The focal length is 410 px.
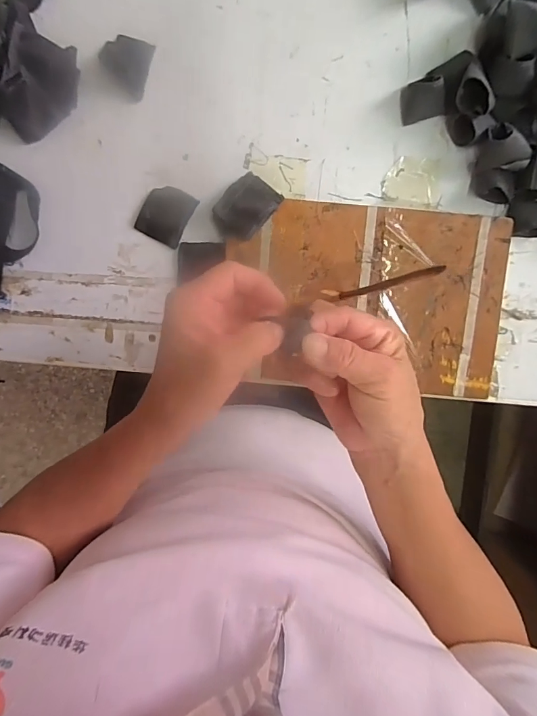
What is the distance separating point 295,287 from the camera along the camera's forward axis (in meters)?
0.404

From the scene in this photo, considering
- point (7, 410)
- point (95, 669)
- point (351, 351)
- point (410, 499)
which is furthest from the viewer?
point (7, 410)

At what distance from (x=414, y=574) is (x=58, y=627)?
0.229 m

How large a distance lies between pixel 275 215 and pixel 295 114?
104 mm

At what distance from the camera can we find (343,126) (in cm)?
39.4

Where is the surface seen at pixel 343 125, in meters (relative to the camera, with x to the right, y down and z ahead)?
(0.074, -0.231, 0.394)

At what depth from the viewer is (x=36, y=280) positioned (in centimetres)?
41.1

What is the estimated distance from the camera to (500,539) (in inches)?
43.13

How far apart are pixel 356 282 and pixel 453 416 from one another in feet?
3.344

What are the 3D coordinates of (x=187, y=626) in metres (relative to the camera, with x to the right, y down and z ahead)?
(-0.043, 0.140, 0.225)

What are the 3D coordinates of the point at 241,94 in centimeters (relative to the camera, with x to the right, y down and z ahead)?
(-2.7, -26.3, 38.9)

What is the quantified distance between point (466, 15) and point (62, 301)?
0.487 meters

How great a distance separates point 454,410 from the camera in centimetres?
127.1

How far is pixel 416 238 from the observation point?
0.402 metres

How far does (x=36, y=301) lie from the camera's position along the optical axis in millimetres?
417

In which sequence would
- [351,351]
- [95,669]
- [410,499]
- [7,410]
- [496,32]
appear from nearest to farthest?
[95,669] < [351,351] < [410,499] < [496,32] < [7,410]

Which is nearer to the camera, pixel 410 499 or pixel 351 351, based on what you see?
pixel 351 351

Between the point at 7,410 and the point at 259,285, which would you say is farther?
the point at 7,410

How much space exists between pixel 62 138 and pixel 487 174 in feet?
1.361

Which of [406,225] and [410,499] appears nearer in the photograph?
[410,499]

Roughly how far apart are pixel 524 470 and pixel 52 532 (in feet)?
3.583

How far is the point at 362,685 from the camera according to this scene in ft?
0.719

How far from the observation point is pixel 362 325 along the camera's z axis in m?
0.263
